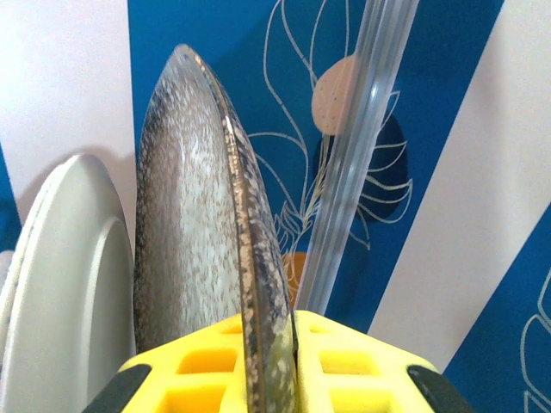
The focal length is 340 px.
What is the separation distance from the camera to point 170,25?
32.9 centimetres

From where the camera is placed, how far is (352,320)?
0.51 m

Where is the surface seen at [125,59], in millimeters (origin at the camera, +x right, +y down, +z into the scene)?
(-146, -144, 330)

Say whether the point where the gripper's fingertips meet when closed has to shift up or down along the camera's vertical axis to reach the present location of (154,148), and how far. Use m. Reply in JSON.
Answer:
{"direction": "up", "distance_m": 0.068}

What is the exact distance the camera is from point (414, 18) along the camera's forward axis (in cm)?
36.6

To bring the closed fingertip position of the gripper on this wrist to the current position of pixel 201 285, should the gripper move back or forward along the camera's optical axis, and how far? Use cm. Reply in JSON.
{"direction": "forward", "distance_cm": 6.4}

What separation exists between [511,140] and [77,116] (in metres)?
0.41

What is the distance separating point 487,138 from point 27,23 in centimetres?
41.8

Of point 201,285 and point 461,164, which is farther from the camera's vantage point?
point 461,164

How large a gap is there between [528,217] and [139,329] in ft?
1.04

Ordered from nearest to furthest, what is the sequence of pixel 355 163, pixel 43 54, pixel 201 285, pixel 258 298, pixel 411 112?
pixel 258 298, pixel 201 285, pixel 43 54, pixel 411 112, pixel 355 163

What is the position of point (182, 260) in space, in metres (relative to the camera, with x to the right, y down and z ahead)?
(-0.049, 0.029, 0.182)

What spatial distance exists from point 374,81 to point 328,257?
0.868ft

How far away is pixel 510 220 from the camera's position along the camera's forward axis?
0.29 metres

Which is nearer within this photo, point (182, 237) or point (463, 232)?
point (182, 237)

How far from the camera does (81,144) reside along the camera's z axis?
355 mm

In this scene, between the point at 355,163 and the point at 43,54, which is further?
the point at 355,163

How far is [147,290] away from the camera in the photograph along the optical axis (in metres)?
0.23

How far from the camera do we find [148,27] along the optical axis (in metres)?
0.32

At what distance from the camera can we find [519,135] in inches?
10.86

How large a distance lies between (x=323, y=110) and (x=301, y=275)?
280 mm

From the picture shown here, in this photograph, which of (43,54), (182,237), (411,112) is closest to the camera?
(182,237)

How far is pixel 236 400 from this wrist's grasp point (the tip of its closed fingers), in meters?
0.04

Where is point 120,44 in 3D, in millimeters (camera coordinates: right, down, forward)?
(-148, -156, 323)

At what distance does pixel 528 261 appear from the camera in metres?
0.27

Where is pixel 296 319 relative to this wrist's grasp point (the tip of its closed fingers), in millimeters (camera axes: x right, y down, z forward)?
(4, -6, -11)

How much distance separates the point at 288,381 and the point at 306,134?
403 millimetres
